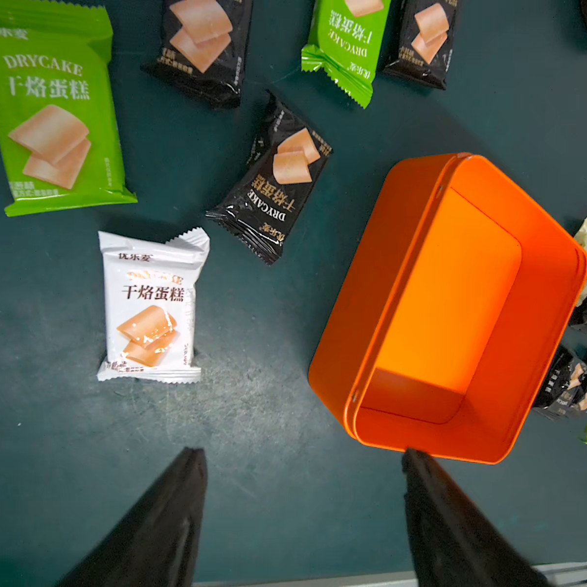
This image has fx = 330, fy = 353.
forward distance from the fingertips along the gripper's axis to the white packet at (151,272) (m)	0.094
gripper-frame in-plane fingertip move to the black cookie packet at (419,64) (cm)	7.3 to the right, 11.3 up
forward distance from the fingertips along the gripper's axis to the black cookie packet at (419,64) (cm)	18.8
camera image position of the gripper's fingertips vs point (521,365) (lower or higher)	lower
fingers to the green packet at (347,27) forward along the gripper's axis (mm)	168
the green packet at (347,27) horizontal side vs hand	right
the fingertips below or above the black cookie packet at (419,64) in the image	below
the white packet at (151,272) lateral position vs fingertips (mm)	81 to the left
